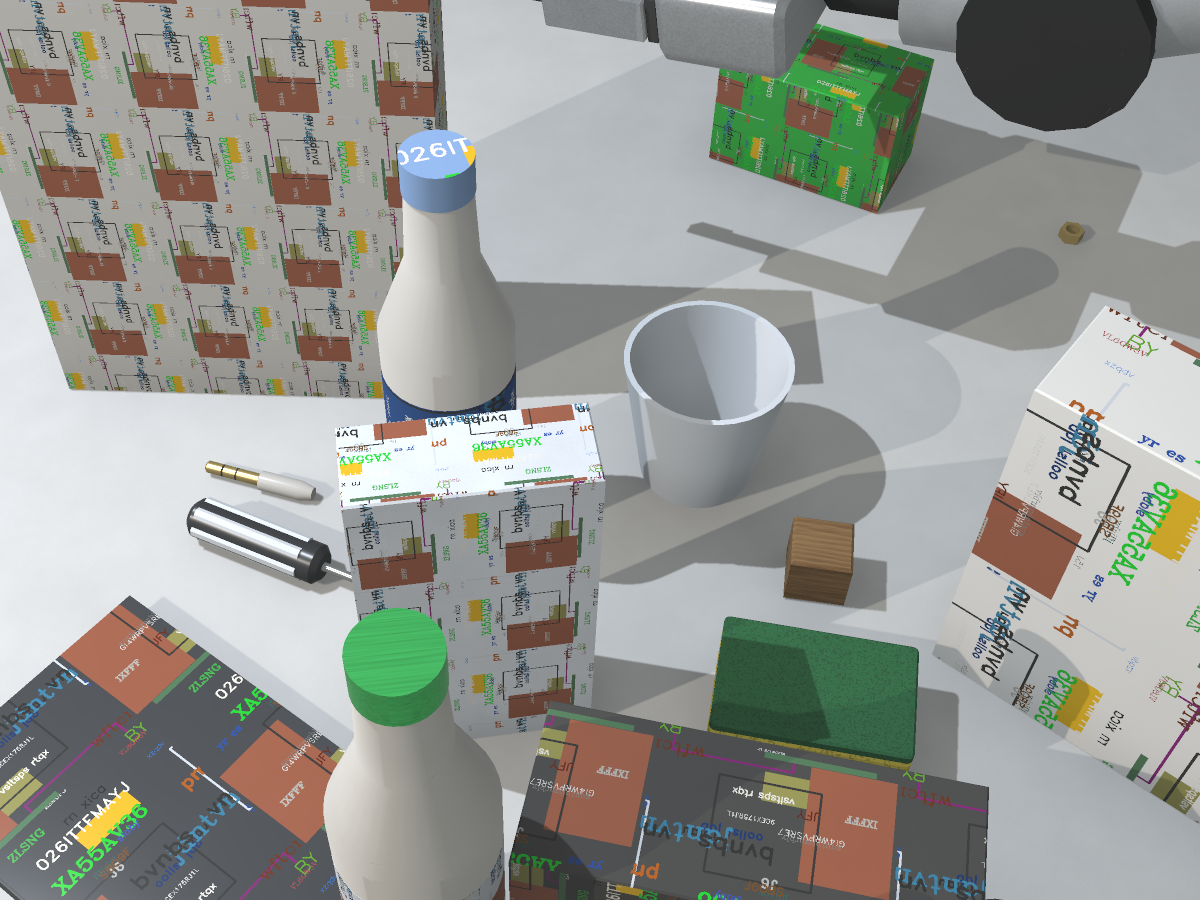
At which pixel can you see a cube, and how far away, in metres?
(819, 560), 0.703 metres

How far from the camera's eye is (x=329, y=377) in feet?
2.579

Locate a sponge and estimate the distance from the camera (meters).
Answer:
(816, 692), 0.652 meters

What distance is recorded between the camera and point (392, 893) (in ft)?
1.587

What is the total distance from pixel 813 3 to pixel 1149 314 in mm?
311

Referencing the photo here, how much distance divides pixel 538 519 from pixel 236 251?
0.257 meters

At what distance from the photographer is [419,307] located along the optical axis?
61.0 centimetres

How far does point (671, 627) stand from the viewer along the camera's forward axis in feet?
2.333

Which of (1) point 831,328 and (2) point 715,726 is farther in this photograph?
(1) point 831,328

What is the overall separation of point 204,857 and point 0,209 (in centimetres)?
45.7

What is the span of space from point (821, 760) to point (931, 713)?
0.139 meters

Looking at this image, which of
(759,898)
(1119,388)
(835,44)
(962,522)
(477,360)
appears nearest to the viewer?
(759,898)

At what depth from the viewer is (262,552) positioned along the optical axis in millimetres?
710

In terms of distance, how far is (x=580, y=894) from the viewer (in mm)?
544

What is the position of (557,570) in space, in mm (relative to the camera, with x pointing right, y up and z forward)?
(-17, -47, 579)

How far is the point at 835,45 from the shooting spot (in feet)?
2.955

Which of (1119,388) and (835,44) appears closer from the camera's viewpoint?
(1119,388)

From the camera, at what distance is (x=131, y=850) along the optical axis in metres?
0.615

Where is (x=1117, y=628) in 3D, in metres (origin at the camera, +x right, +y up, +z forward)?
(0.214, -0.074, 0.613)
